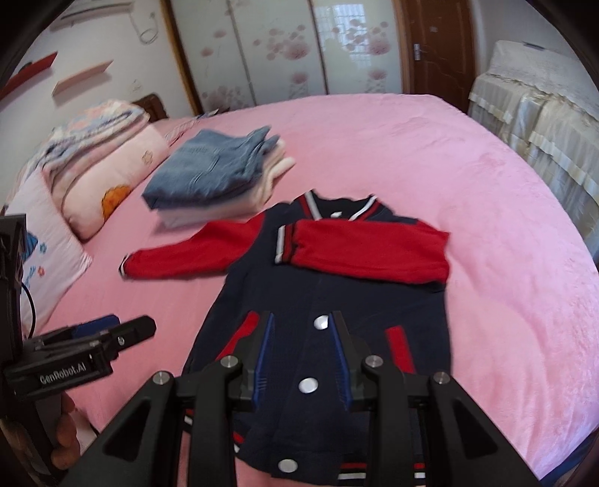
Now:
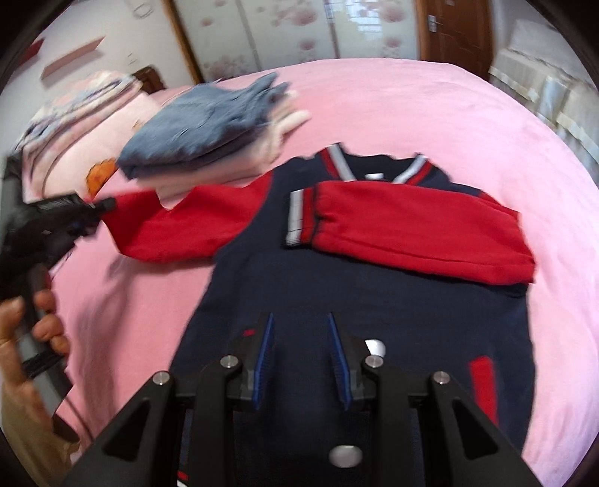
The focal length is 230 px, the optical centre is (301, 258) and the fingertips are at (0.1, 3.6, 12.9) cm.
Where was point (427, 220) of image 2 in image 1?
[368, 244]
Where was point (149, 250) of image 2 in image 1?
[176, 265]
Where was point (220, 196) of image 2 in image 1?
[227, 228]
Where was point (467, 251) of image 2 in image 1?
[394, 263]
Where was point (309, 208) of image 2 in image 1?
[289, 239]
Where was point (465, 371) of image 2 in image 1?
[385, 339]
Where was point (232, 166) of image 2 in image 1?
[236, 205]
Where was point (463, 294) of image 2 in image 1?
[386, 290]
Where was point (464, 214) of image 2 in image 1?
[397, 238]
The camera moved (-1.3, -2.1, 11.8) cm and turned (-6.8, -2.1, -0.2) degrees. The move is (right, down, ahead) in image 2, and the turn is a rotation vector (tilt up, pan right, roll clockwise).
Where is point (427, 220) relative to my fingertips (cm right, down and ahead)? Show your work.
In image 1: (368, 244)
Lens distortion: too large to triangulate
Depth ≈ 19.1 cm
Right of the camera ≈ 11.9 cm
Down from the camera ≈ -3.6 cm
Offset = (right, down, depth) - fingertips = (11.9, -3.6, 19.1) - (0.1, 3.6, 12.9) = (11.8, -7.2, 6.2) cm
If I closed now, would that point be between the fingertips? no
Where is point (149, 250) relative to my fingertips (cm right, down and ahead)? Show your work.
In image 1: (176, 265)
Lens distortion: too large to triangulate
Depth ≈ 24.1 cm
Right of the camera ≈ -18.9 cm
Down from the camera ≈ -1.1 cm
Offset = (right, down, depth) - fingertips = (-18.9, -1.1, 24.1) - (0.1, 3.6, 12.9) = (-19.0, -4.7, 11.2) cm
If I closed now, would that point be between the fingertips? no
